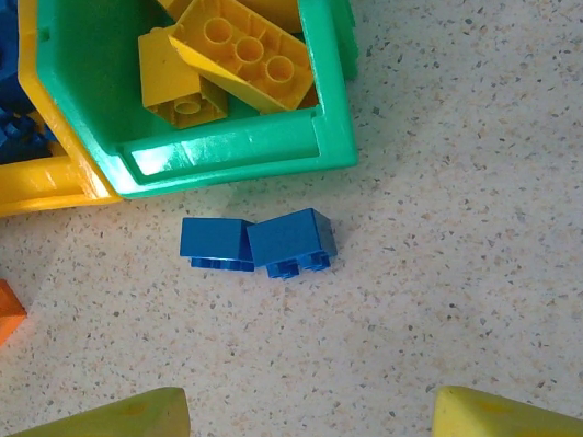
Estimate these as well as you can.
> With the gripper at the image centre, which of its sides is less likely to bump the green container at (91, 23), left or right?
Right
> Which direction, right or left, in the camera's frame, would you tell someone to slide the gripper so it sits level with the blue brick at (216, 242) side to side?
Left
> Which way should the camera pan to bring the yellow bin at (63, 180) to the centre of the view, left or right?
Left
